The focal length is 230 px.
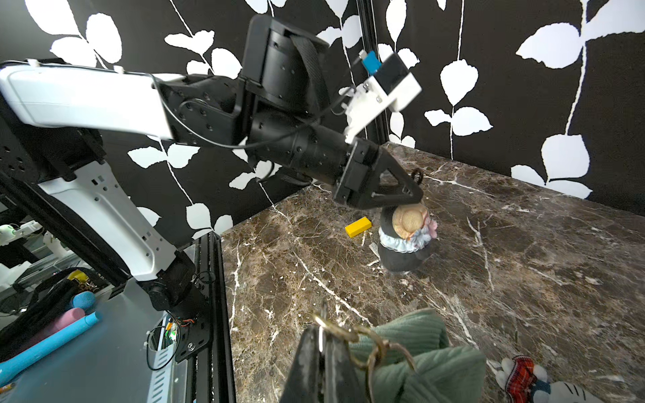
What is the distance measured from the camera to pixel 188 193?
0.700 meters

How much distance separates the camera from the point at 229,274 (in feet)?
1.895

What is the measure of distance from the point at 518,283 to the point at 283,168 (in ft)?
1.300

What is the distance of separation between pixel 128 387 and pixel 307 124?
0.558 m

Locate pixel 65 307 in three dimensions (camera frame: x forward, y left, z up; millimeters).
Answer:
(598, 676, -246)

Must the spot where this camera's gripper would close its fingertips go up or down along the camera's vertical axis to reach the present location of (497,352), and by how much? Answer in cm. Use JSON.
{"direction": "down", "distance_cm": 12.8}

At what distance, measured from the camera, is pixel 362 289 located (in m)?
0.429

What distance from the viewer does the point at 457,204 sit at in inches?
20.37

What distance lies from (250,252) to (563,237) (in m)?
0.653

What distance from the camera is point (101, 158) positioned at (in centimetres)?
33.1

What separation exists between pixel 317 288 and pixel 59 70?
447 millimetres

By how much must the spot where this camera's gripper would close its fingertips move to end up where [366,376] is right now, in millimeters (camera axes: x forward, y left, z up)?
(4, -20, -19)

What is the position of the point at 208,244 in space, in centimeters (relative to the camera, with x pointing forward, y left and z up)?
(71.0, 34.9, -11.0)

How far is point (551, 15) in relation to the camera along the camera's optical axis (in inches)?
14.54

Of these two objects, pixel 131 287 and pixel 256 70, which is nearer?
pixel 256 70

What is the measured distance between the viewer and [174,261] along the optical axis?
1.428 ft

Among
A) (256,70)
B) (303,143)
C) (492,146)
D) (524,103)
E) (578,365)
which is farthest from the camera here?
(492,146)

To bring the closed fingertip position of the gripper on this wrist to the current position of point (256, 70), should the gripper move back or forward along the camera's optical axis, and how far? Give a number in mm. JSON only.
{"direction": "forward", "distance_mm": 100}

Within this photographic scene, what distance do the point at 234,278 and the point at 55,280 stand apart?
0.586 m

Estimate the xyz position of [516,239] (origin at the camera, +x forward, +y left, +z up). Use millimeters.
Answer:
(409, -358, -54)

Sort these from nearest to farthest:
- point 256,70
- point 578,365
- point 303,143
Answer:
point 256,70
point 303,143
point 578,365

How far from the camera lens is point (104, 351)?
1.654 feet

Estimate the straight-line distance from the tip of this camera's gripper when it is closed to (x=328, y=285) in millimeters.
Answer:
377

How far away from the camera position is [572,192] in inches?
17.42

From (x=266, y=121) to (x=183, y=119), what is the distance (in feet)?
0.251

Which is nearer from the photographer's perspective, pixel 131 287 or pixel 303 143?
pixel 303 143

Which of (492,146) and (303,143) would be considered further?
(492,146)
